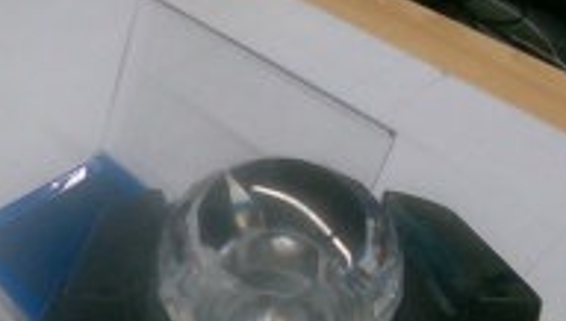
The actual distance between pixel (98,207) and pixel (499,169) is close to 21.8 centimetres.
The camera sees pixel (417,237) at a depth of 9.4 centimetres.
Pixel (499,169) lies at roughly 36.7 centimetres from the camera.
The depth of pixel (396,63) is 43.8 centimetres.
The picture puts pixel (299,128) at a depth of 25.7 centimetres.
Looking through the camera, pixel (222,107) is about 27.7 centimetres away.
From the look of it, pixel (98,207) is 29.3 centimetres from the camera.
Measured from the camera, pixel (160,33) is 28.8 centimetres away.
